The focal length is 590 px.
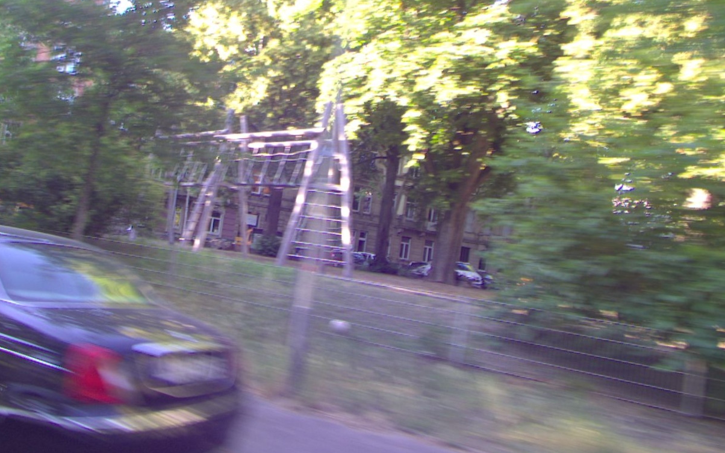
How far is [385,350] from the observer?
7.96m

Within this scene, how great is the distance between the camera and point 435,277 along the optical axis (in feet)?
79.8

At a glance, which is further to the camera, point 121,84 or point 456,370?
point 121,84

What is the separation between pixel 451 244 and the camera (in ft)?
79.8

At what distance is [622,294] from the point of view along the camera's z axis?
9.12m

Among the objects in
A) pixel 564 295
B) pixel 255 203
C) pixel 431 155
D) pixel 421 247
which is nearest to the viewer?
pixel 564 295

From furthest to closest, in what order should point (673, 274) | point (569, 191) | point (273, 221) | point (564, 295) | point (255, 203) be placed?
point (255, 203), point (273, 221), point (569, 191), point (564, 295), point (673, 274)

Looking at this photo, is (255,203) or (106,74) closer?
(106,74)

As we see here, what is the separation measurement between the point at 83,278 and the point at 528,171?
671 centimetres

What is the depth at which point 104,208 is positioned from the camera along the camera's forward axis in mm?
11471

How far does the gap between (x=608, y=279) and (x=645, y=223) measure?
3.66 ft

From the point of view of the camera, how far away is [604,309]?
24.3 ft

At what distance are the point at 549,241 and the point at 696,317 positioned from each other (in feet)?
6.14

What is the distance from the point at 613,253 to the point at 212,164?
19.8 ft

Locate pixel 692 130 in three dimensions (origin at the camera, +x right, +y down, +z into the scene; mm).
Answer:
(3879, -1094, 7647)

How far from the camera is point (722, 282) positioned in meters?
6.97

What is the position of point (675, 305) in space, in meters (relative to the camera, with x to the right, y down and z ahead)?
(3.51, 0.87, 7.22)

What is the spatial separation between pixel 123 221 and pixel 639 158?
9863 millimetres

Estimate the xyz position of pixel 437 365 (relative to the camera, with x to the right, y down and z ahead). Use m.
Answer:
(0.94, 1.72, 7.74)

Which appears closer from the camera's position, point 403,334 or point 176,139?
point 176,139

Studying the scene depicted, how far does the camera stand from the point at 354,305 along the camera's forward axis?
10.2 meters

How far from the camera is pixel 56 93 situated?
7411 mm

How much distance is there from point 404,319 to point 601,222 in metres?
2.74
